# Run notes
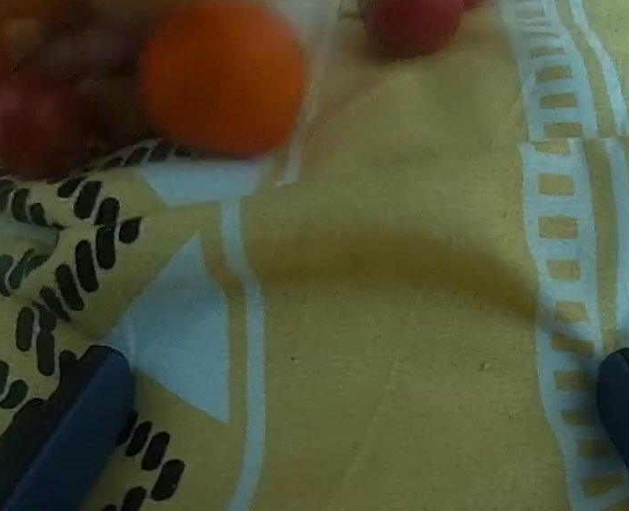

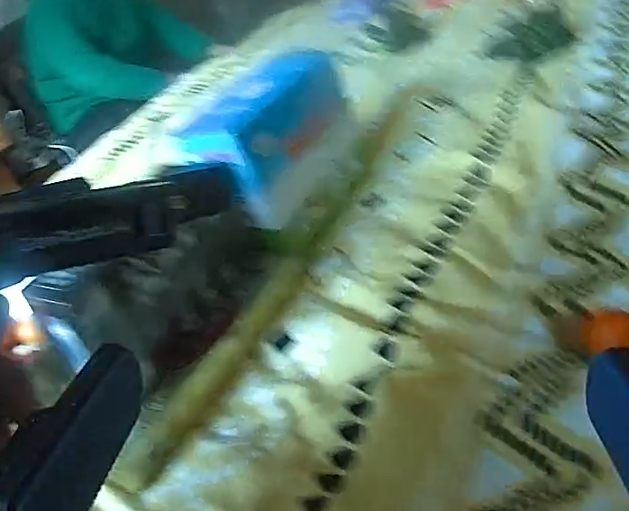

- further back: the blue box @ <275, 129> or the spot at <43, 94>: The spot at <43, 94>.
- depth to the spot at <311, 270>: 50 cm.
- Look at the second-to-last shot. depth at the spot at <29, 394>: 10 cm.
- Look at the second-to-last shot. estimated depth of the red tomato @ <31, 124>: 12 cm.
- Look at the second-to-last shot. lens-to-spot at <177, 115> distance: 11 cm.
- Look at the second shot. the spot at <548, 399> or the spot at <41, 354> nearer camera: The spot at <548, 399>.
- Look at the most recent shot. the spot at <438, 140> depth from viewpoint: 59 cm.
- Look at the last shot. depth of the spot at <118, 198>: 16 cm.
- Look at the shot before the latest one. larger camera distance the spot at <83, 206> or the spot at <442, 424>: The spot at <83, 206>.
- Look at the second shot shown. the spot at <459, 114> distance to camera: 62 cm.
